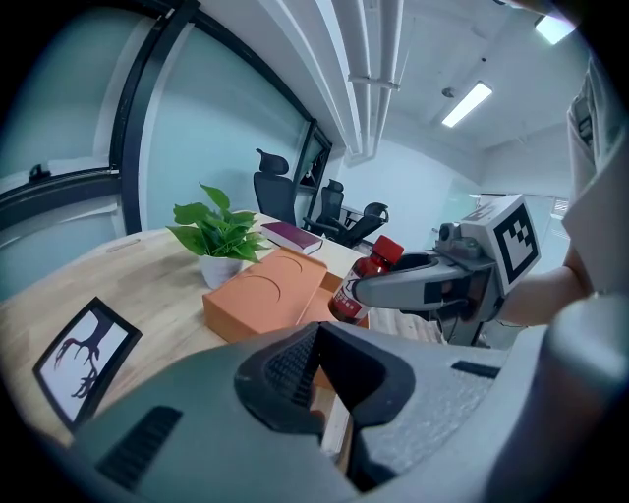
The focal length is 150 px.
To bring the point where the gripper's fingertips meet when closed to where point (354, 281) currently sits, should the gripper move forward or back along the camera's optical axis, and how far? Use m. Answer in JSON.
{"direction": "forward", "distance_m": 0.041}

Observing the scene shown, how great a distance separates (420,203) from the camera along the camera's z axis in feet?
9.861

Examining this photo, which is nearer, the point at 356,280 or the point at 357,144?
the point at 356,280

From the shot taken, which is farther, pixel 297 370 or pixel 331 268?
pixel 331 268

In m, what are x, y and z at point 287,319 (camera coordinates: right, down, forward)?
(-0.042, 0.103, 0.207)

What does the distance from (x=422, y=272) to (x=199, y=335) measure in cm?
31.9

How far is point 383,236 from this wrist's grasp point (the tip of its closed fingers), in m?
0.099

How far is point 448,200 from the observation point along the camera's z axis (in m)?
2.773

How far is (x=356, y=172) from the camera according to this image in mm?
3197

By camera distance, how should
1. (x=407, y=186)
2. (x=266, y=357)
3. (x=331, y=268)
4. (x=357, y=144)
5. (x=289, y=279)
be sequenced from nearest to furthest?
(x=266, y=357)
(x=289, y=279)
(x=331, y=268)
(x=357, y=144)
(x=407, y=186)

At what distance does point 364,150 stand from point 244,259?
3.554 meters

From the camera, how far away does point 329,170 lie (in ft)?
8.357

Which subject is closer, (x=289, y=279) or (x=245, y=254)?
(x=245, y=254)

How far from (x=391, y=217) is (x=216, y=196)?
3.692 m

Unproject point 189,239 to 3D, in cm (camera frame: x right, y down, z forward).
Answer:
(-21.6, -1.9, 20.8)

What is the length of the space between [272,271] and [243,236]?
0.094 m

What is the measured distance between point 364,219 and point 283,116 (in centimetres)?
128.7

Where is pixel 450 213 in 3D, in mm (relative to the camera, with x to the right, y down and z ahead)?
(3294, -900, 2836)

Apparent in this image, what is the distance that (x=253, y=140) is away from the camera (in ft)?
3.305

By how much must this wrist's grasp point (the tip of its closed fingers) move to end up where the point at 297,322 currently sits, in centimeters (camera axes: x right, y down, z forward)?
(-3.6, 5.5, 9.8)

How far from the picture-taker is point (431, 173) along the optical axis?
2727 mm

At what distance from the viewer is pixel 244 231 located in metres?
0.292

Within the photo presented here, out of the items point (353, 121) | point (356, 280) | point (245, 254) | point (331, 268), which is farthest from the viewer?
point (353, 121)

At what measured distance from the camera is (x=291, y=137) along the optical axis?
1.432 m

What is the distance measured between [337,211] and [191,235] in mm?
2544

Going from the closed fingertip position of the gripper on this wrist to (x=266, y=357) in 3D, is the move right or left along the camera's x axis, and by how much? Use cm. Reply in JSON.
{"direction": "left", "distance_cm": 3.0}

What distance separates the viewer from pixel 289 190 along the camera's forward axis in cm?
124.0
